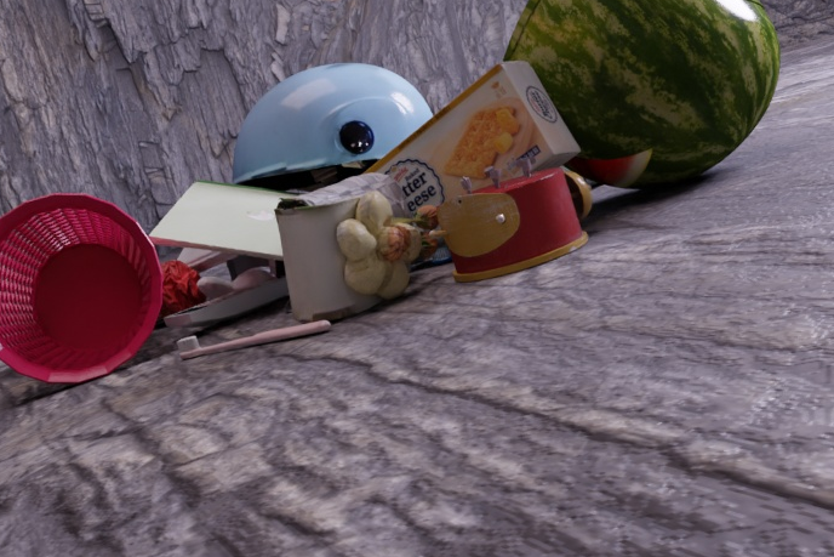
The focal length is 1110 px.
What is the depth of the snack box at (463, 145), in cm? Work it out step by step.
Opposite edges: (406, 207), (550, 96)
Physical size parallel to the image plane ≈ 17.4 cm
Size in the image = √((550 - 406)² + (207 - 96)²) = 182 px
Distance = focal length · physical size / size in the image = 1110 · 17.4 / 182 = 106.1 cm
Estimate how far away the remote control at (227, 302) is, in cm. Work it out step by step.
Opposite edges: (166, 325), (287, 284)
Physical size parallel to the image plane ≈ 13.7 cm
Size in the image = √((287 - 166)² + (325 - 284)²) = 128 px
Distance = focal length · physical size / size in the image = 1110 · 13.7 / 128 = 118.8 cm
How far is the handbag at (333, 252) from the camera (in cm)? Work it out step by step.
Opposite edges: (284, 277), (421, 237)
Physical size parallel to the image plane ≈ 12.6 cm
Size in the image = √((421 - 284)² + (277 - 237)²) = 143 px
Distance = focal length · physical size / size in the image = 1110 · 12.6 / 143 = 97.8 cm
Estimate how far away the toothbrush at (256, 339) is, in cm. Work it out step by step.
Opposite edges: (178, 350), (329, 321)
Physical size parallel to the image plane ≈ 13.2 cm
Size in the image = √((329 - 178)² + (350 - 321)²) = 154 px
Distance = focal length · physical size / size in the image = 1110 · 13.2 / 154 = 95.1 cm
